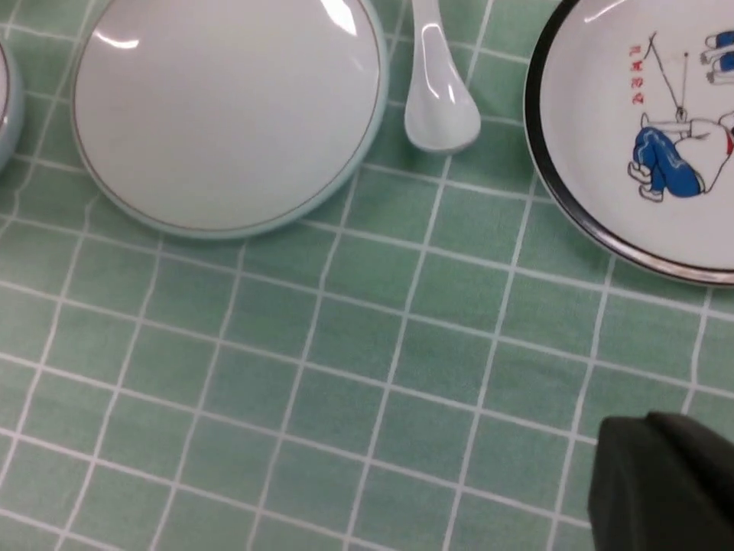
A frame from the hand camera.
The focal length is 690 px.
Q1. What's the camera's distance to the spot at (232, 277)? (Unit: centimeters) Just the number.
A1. 38.9

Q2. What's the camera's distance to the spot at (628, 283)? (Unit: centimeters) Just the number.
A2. 35.6

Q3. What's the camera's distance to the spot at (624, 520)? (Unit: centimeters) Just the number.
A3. 8.3

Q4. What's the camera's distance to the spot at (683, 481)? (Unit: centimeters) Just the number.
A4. 8.8

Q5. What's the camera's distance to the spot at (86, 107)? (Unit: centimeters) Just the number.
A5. 40.5

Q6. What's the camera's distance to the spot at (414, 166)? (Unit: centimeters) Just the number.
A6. 38.7

